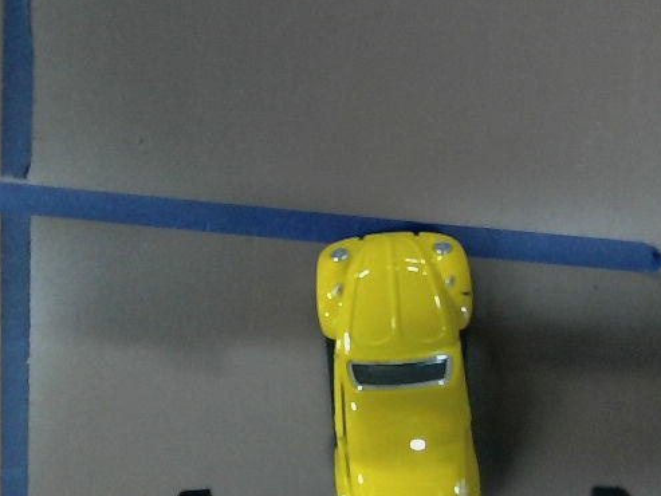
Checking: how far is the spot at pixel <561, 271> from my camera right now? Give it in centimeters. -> Depth: 20.5 centimeters.
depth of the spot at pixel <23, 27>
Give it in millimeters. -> Approximately 205 millimeters.
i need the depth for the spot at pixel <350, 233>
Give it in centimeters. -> About 20.8 centimeters.
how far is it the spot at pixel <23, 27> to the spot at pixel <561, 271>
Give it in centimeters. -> About 19.2 centimeters.
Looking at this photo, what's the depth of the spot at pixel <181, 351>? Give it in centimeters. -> Approximately 21.6 centimeters.
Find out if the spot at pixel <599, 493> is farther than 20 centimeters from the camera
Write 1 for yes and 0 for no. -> 0
